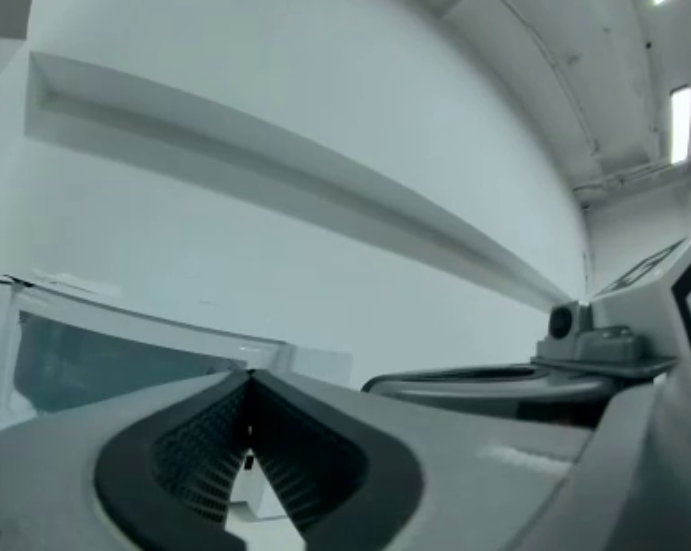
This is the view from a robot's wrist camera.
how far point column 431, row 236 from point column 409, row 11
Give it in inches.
53.1

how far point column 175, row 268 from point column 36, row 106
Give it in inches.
23.5

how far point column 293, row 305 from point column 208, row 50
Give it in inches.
28.9

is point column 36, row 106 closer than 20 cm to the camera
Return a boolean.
false

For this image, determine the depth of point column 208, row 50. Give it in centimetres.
47.4

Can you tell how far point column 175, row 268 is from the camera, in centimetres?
55.8

